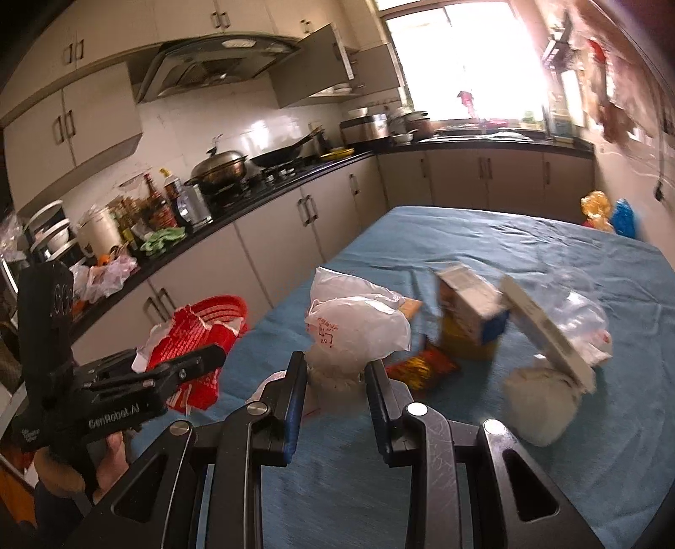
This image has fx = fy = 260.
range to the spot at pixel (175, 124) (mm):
1005
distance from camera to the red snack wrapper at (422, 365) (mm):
191
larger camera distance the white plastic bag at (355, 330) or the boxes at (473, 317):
boxes
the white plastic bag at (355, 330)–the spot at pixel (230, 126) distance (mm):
1690
